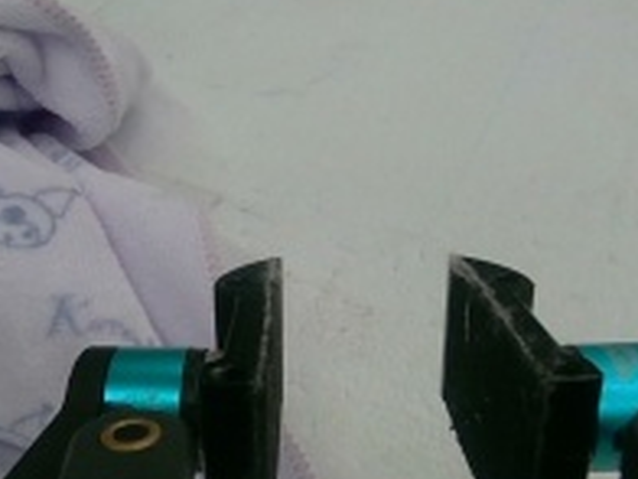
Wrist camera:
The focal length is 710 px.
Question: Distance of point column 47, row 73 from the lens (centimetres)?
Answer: 19.9 cm

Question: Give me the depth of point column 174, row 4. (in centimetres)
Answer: 36.4 cm

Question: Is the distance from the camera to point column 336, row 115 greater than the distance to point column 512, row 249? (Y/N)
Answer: Y

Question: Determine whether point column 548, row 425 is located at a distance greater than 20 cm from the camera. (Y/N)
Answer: N

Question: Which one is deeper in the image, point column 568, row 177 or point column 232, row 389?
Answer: point column 568, row 177

